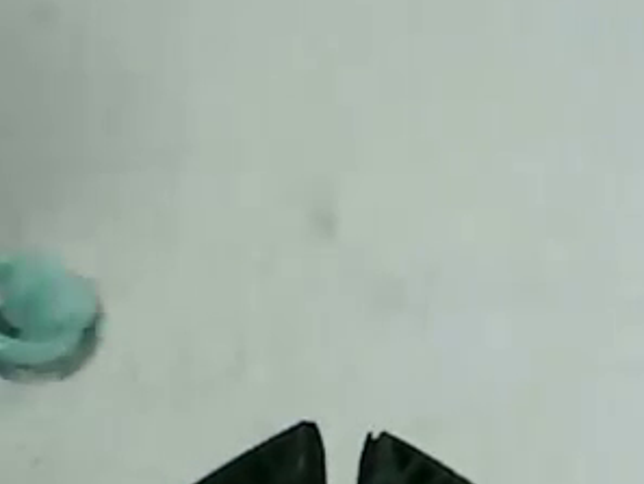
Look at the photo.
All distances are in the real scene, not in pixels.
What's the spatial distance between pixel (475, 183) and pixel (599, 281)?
38 mm
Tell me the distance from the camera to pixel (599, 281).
231 mm
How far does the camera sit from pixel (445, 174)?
227 mm
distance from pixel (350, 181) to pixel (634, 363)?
80 mm
